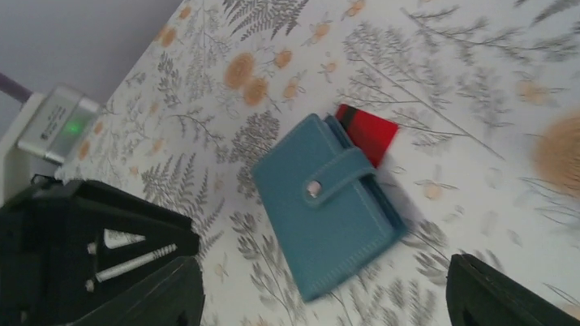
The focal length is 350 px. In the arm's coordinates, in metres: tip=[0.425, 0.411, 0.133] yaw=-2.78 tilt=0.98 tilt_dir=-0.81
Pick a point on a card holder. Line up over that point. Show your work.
Card holder: at (336, 220)
Where the gripper would land: (442, 290)
Error right in the image ≈ -0.052 m
Error up in the image ≈ 0.039 m
Image right, in the arm's axes = (cos(yaw), sin(yaw)) = (cos(-2.78), sin(-2.78)) = (-0.935, -0.354)
Image up, in the arm's axes = (-sin(yaw), cos(yaw)) = (0.354, -0.935)
Move = error right · image right + error up · image up = -0.052 · (-0.935, -0.354) + 0.039 · (0.354, -0.935) = (0.062, -0.018) m
New position = tip + move = (0.425, 0.411) + (0.062, -0.018) = (0.487, 0.393) m
Length of the move = √(0.062² + (-0.018)²) = 0.065 m
Lined up before moving (within 0.02 m)? 0.065 ≥ 0.02, so no
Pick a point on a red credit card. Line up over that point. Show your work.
Red credit card: at (371, 130)
Where the gripper would land: (442, 290)
Error right in the image ≈ -0.034 m
Error up in the image ≈ 0.103 m
Image right, in the arm's axes = (cos(yaw), sin(yaw)) = (cos(-2.78), sin(-2.78)) = (-0.935, -0.354)
Image up, in the arm's axes = (-sin(yaw), cos(yaw)) = (0.354, -0.935)
Move = error right · image right + error up · image up = -0.034 · (-0.935, -0.354) + 0.103 · (0.354, -0.935) = (0.068, -0.084) m
New position = tip + move = (0.425, 0.411) + (0.068, -0.084) = (0.493, 0.327) m
Length of the move = √(0.068² + (-0.084)²) = 0.108 m
Lined up before moving (within 0.02 m)? 0.108 ≥ 0.02, so no
